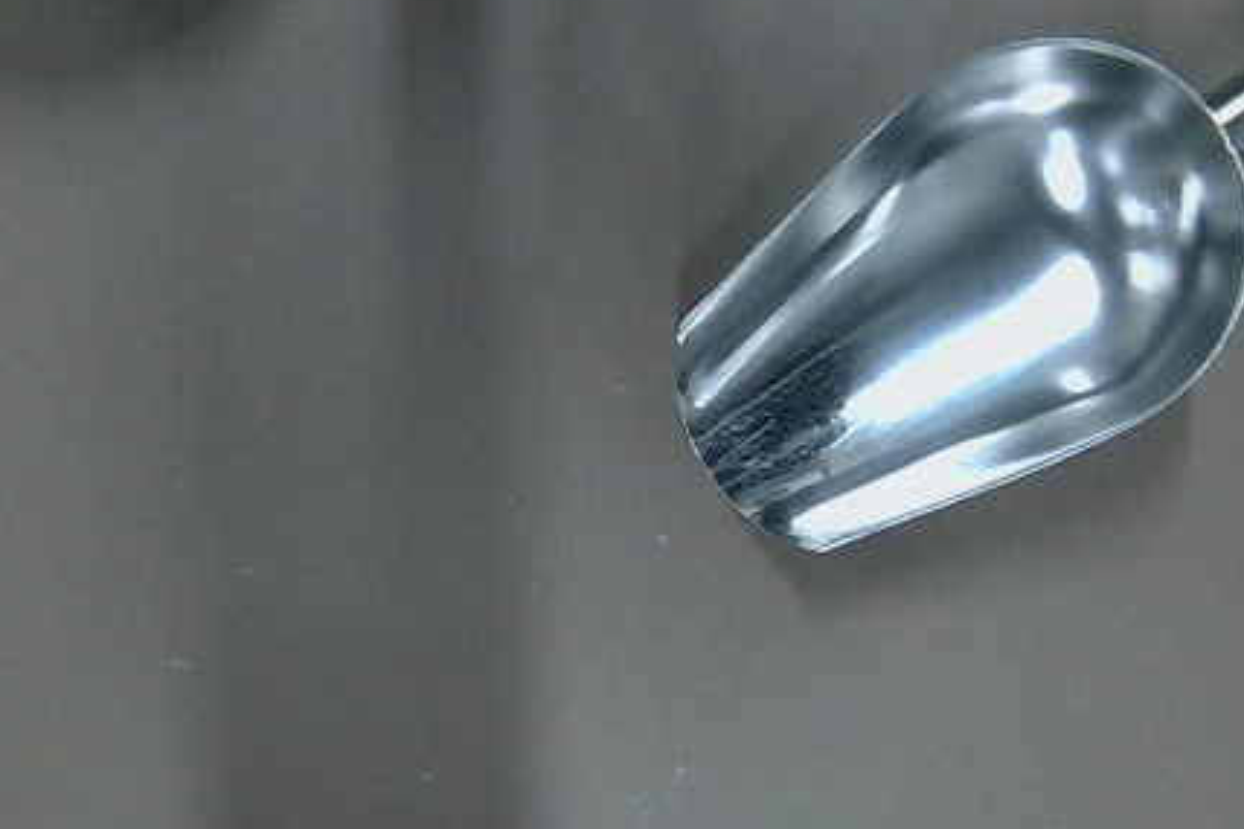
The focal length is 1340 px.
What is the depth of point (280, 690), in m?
0.372
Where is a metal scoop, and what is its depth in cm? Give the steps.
Location: (1015, 274)
Opposite edges: (1039, 42), (1239, 303)
Size in pixels = √((1239 − 1039)² + (303 − 42)²) = 329 px
True size ≈ 8.0 cm
Distance from the camera = focal length × true size / size in pixels = 1340 × 8.0 / 329 = 32.6 cm
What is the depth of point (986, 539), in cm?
36.7
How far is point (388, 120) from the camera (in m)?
0.367
